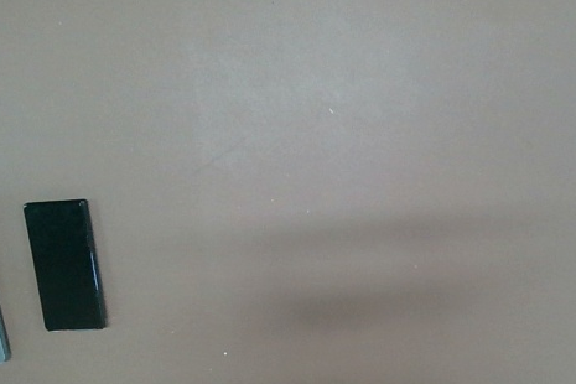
Please tell me how long the phone at pixel (x=60, y=224) is. Report lengths in millimetres. No need to be exact. Format: JSON
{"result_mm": 155}

Tell me if the phone at pixel (x=60, y=224) would slide into a 100 millimetres opening without touching the sides. Format: JSON
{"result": true}

Give me the depth of the phone at pixel (x=60, y=224). Report lengths in millimetres. No need to be exact. Format: JSON
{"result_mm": 552}

